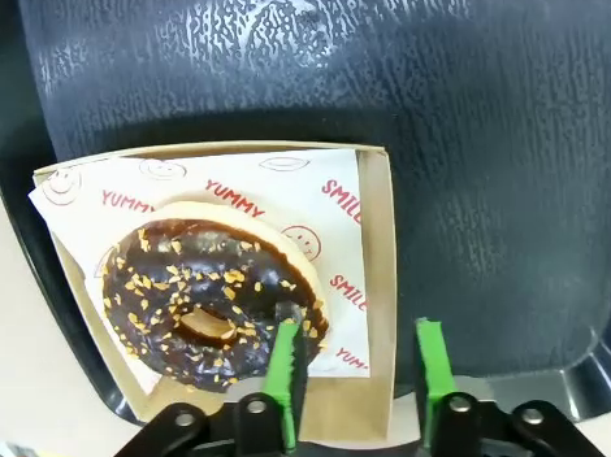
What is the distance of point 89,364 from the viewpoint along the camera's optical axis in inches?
8.82

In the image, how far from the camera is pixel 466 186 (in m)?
0.17

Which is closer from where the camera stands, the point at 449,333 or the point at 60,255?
the point at 60,255

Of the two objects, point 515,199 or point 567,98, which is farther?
point 515,199

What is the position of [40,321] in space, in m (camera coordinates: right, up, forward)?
(-0.165, -0.057, 0.258)

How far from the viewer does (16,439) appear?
356mm

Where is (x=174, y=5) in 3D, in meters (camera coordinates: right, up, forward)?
(-0.049, 0.080, 0.154)

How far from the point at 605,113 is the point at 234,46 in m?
0.14

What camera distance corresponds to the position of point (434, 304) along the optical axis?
0.664 ft

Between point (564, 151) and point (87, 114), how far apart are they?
19.2cm

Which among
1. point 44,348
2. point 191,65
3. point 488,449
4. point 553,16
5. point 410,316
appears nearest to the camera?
point 488,449

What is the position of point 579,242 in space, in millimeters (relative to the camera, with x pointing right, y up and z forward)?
(116, -6, 177)

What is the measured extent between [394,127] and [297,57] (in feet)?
0.14

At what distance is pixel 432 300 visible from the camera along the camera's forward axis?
201 millimetres

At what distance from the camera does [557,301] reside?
19.3cm

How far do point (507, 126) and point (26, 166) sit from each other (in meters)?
0.20

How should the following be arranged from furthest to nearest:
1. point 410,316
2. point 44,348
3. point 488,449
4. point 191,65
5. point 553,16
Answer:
point 44,348, point 410,316, point 191,65, point 553,16, point 488,449

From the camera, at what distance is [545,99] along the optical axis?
151 millimetres

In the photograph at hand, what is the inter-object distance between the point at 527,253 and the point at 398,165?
69 mm

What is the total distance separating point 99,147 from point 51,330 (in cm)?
14.1

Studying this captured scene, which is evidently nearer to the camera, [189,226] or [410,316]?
[189,226]

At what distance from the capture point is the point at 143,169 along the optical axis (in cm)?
15.0

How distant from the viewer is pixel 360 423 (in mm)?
203
